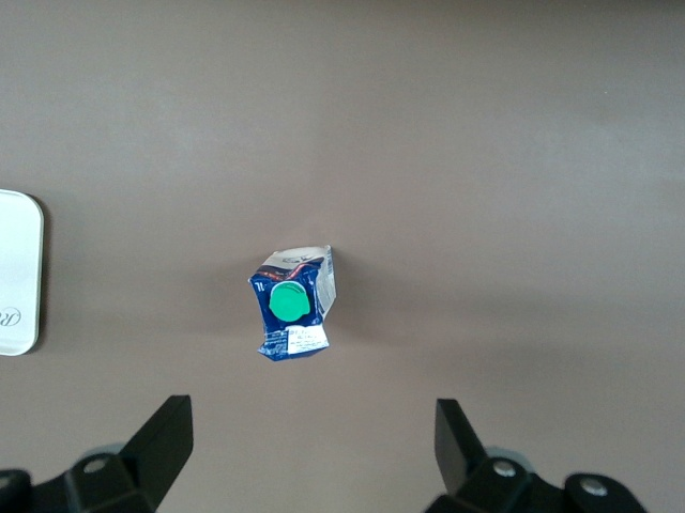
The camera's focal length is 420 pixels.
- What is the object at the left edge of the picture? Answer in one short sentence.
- It is a white, flat-looking object with rounded corners and a small round logo, partly out of view.
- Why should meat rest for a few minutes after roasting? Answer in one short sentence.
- Resting helps the meat keep its juices when it is cut.
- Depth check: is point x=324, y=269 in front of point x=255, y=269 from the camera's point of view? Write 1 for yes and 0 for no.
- 1
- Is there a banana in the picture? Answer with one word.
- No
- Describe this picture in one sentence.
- A small blue and white carton with a green cap sits on a plain greyish surface, with a white rounded object at the left edge and two black gripper fingers at the bottom.
